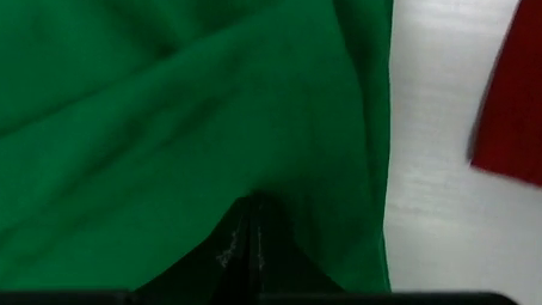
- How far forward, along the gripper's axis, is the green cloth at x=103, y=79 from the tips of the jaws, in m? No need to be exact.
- About 0.03 m.
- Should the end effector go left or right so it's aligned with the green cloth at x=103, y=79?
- I'm going with left.
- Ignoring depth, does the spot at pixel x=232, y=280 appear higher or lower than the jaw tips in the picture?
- The spot at pixel x=232, y=280 is lower in the picture.
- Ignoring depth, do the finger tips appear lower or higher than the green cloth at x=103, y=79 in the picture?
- The finger tips are lower in the picture.
